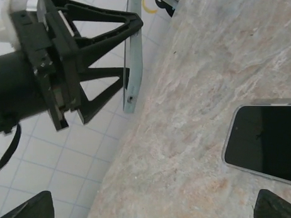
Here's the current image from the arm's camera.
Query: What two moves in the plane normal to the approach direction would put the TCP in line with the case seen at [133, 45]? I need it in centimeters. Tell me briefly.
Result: Shift it 1.8 centimeters left and 3.2 centimeters up.
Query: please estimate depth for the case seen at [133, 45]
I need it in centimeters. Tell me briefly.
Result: 21.5 centimeters or so.
